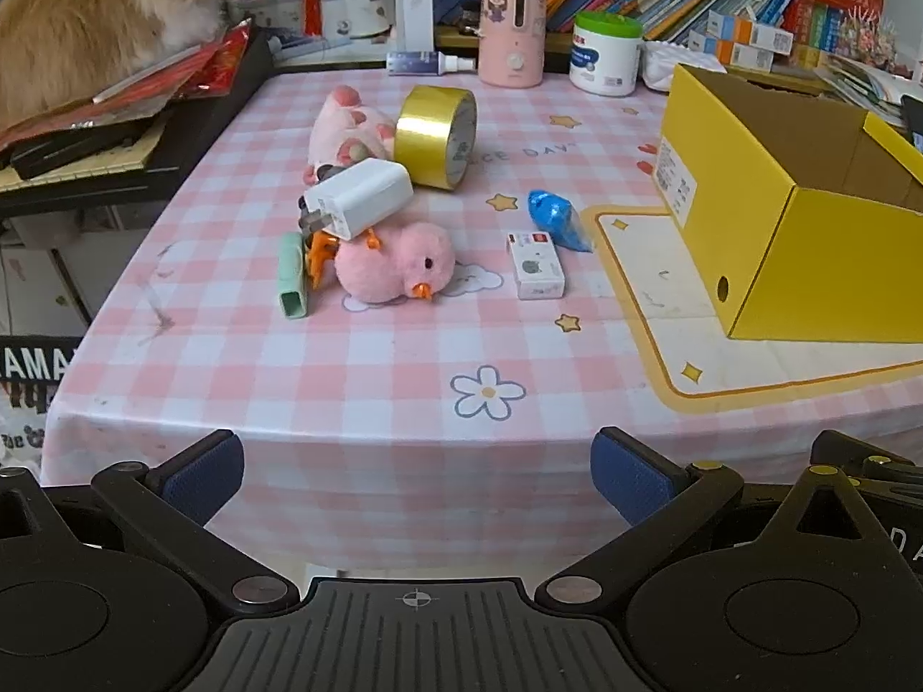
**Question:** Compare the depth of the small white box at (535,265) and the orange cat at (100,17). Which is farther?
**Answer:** The orange cat

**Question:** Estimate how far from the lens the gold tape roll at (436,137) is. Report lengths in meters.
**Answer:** 0.394 meters

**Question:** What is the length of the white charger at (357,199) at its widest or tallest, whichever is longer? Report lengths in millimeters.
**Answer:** 71 millimeters

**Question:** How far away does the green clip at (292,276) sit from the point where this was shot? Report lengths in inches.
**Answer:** 12.9 inches

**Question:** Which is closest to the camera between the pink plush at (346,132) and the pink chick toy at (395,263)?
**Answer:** The pink chick toy

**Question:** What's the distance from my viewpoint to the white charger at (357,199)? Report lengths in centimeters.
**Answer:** 29.9 centimeters

